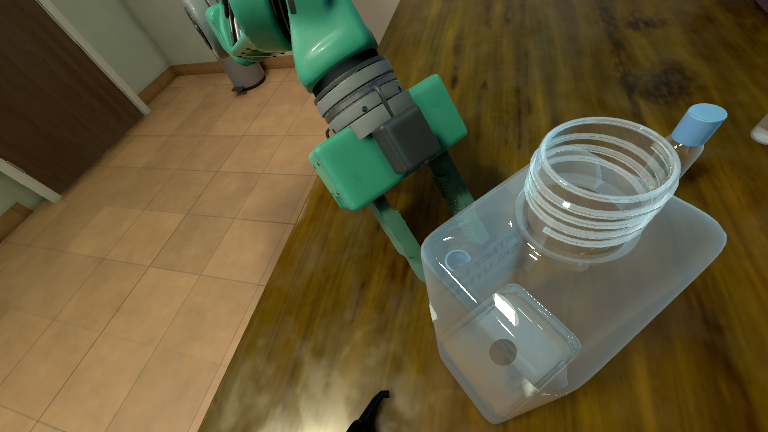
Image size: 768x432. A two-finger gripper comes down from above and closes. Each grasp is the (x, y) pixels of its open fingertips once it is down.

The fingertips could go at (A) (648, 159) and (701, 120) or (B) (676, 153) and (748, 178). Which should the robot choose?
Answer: A

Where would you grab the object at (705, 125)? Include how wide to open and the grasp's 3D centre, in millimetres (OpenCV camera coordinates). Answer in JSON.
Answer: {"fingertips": [[653, 133], [717, 154]], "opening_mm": 45, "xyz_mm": [251, -61, 254]}

